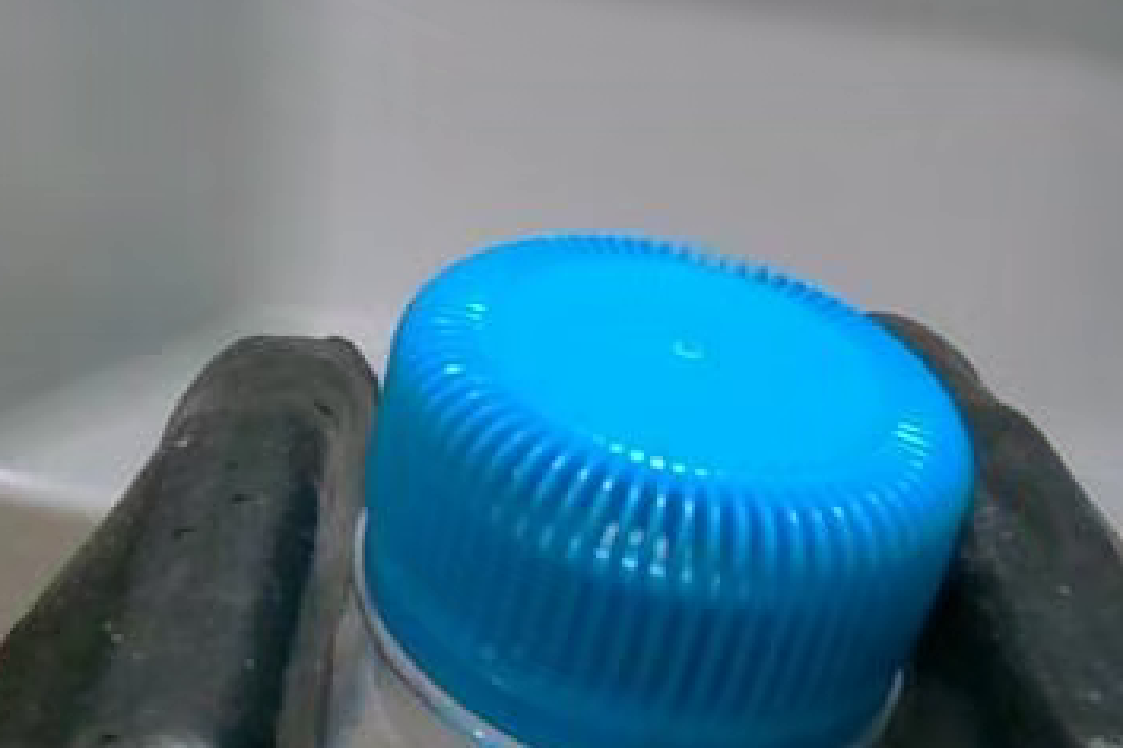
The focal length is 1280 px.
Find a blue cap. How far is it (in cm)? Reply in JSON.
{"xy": [667, 480], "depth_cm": 6.0}
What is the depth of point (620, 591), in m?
0.059
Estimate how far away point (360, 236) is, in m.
0.300
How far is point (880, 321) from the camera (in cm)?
8.4
